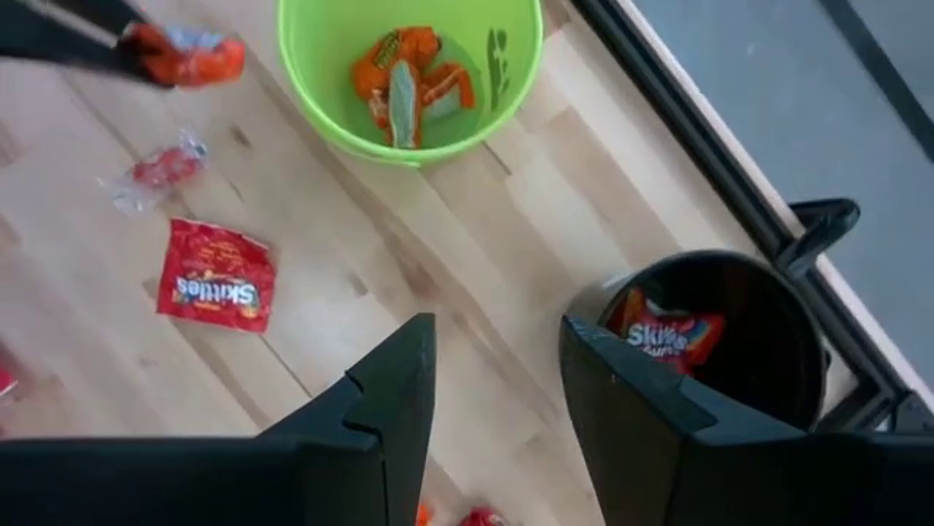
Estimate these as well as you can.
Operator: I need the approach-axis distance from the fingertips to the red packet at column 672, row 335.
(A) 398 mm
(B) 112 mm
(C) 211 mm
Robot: C
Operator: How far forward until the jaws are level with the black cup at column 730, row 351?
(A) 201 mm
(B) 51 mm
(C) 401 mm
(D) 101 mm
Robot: A
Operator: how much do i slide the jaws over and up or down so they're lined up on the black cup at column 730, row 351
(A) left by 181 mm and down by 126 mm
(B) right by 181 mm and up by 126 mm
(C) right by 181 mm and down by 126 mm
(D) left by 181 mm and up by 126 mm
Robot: C
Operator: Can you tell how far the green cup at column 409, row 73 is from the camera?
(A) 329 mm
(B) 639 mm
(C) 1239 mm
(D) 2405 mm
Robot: A
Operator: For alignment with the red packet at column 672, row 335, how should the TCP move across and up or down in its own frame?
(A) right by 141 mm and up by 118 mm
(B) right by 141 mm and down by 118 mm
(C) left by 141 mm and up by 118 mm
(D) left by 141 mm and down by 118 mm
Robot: B
